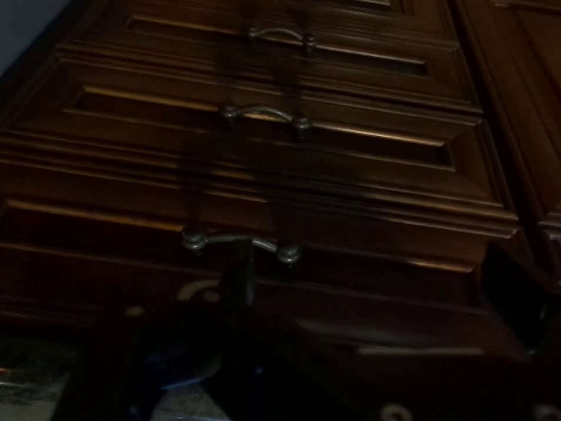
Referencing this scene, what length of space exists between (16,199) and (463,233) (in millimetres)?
382

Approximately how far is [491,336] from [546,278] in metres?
0.217

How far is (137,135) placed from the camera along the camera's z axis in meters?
0.421

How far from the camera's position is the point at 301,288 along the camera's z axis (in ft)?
1.081

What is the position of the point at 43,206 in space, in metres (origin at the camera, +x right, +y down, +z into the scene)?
(-0.192, -0.004, 0.351)

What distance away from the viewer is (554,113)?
1.664ft

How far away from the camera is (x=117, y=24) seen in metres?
0.567

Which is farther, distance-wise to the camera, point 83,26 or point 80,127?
point 83,26

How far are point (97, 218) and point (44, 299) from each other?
76 mm

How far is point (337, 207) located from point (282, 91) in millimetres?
185

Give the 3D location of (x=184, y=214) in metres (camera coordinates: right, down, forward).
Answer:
(-0.081, 0.003, 0.361)

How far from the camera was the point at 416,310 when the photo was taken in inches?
12.83

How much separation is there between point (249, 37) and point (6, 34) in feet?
0.921

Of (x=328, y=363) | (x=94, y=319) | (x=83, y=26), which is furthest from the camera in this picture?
(x=83, y=26)

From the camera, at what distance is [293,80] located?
51.9 centimetres

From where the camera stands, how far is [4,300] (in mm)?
295

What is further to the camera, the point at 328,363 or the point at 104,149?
the point at 104,149

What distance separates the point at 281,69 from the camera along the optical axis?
53.3 cm

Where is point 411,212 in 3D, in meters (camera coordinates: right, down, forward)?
(0.120, 0.002, 0.392)

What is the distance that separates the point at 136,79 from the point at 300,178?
8.99 inches

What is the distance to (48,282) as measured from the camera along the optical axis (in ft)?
1.007

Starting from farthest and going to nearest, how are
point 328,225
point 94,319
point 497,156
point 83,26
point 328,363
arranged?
point 83,26, point 497,156, point 328,225, point 94,319, point 328,363

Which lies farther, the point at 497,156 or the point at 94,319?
the point at 497,156
